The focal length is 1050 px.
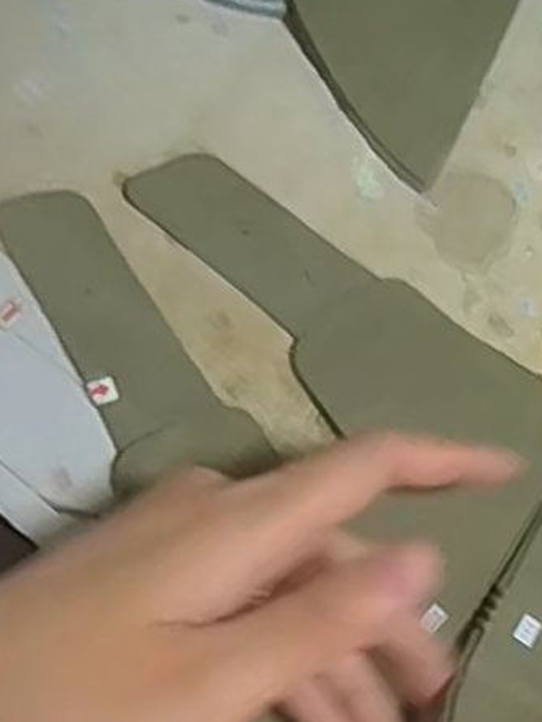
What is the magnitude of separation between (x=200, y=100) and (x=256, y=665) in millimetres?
200

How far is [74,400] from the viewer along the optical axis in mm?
317

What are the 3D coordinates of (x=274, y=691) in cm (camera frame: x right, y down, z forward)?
(0.1, 6.9, 21.7)

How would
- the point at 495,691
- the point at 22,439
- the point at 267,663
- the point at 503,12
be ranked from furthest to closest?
the point at 503,12 > the point at 22,439 > the point at 495,691 > the point at 267,663

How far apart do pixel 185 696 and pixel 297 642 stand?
0.98 inches

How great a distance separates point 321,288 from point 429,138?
2.44 inches

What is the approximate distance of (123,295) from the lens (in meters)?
0.325

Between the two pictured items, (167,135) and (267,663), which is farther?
(167,135)

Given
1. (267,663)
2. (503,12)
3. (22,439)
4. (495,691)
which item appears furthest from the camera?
(503,12)

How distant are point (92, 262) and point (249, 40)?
0.094 metres

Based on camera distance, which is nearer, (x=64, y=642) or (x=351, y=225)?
(x=64, y=642)

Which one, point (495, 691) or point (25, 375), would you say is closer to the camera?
point (495, 691)

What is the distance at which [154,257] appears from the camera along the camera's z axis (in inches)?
13.00

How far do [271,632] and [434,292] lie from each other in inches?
5.47

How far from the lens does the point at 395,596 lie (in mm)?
218

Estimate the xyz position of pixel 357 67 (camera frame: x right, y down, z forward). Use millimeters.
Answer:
(28, -94, 340)

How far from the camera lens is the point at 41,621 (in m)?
0.227

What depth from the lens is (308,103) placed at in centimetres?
34.4

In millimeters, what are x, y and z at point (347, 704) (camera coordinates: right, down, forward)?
(20, 89, 267)

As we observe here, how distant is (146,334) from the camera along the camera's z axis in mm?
319

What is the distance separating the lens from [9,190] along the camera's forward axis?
0.341m

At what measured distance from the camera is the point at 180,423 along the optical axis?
1.026 ft

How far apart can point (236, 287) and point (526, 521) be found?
0.371ft
